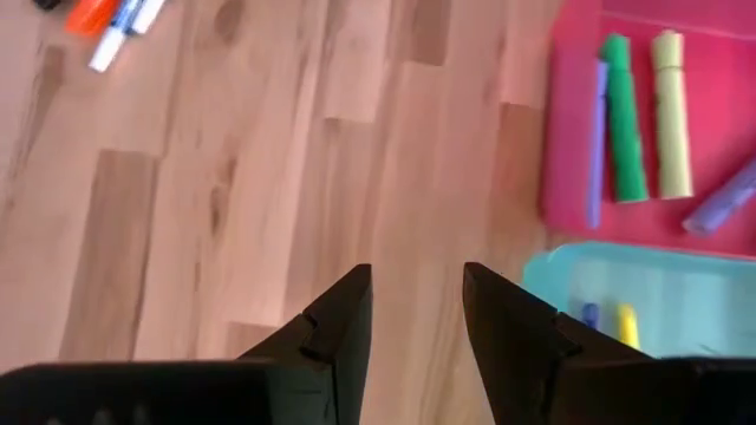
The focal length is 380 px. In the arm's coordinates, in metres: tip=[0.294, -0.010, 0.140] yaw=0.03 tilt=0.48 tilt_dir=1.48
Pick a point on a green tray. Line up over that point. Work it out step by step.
Green tray: pixel (608, 319)
Spot straight below the gripper: (387, 266)
Error right in the image ≈ 0.158 m
Error up in the image ≈ -0.038 m
Image right, in the arm's axes = (cos(yaw), sin(yaw)) = (cos(0.03), sin(0.03)) = (1.000, 0.030)
Image up, in the arm's axes = (-sin(yaw), cos(yaw)) = (-0.030, 1.000)
Move = error right * image right + error up * image up = 0.158 * (1.000, 0.030) + (-0.038) * (-0.030, 1.000) = (0.159, -0.033) m
New position = tip + move = (0.294, -0.010) + (0.159, -0.033) = (0.453, -0.043) m
Length of the move = sqrt(0.159^2 + (-0.033)^2) = 0.162 m
Lined up already (within 0.02 m)? 0.162 >= 0.02, so no
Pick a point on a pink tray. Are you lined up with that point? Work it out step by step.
Pink tray: pixel (639, 112)
Spot straight below the gripper: (387, 266)
Error right in the image ≈ 0.187 m
Error up in the image ≈ 0.113 m
Image right, in the arm's axes = (cos(yaw), sin(yaw)) = (cos(0.03), sin(0.03)) = (1.000, 0.030)
Image up, in the arm's axes = (-sin(yaw), cos(yaw)) = (-0.030, 1.000)
Move = error right * image right + error up * image up = 0.187 * (1.000, 0.030) + 0.113 * (-0.030, 1.000) = (0.184, 0.119) m
New position = tip + move = (0.294, -0.010) + (0.184, 0.119) = (0.478, 0.109) m
Length of the move = sqrt(0.184^2 + 0.119^2) = 0.219 m
Lined up (within 0.02 m)? 0.219 >= 0.02, so no
